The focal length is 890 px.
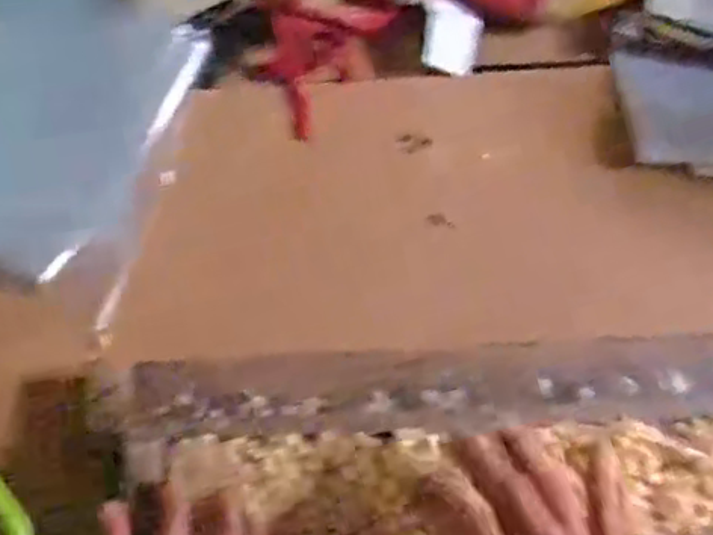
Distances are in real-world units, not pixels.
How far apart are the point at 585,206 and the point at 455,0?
0.188 m

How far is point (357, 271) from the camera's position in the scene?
625mm

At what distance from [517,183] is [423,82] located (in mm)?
110

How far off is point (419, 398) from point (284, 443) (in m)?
0.097

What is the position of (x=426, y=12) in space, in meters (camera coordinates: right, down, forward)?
(0.055, -0.200, 0.697)

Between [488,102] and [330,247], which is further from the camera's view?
[488,102]

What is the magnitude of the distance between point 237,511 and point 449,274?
0.769ft

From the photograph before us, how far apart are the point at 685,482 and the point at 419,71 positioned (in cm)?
35.4

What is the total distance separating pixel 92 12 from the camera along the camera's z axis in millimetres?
673

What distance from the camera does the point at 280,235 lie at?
637 mm

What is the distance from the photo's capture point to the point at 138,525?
47.5cm

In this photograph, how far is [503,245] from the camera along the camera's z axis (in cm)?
64.9

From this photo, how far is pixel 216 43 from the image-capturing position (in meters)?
0.674

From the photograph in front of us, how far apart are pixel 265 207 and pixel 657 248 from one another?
28.3 centimetres

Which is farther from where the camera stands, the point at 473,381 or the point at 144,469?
the point at 473,381

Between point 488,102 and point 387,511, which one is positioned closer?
point 387,511

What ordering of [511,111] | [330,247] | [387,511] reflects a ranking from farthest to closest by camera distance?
[511,111] → [330,247] → [387,511]

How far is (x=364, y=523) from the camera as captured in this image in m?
0.494

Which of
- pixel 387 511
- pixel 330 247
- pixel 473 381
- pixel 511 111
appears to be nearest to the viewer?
pixel 387 511

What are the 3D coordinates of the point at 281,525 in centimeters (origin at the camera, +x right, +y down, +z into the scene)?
(-4.1, 13.8, 48.2)

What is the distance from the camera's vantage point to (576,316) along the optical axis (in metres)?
0.633

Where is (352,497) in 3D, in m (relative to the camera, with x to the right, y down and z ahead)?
(-0.003, 0.127, 0.498)

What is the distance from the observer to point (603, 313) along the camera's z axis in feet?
2.082
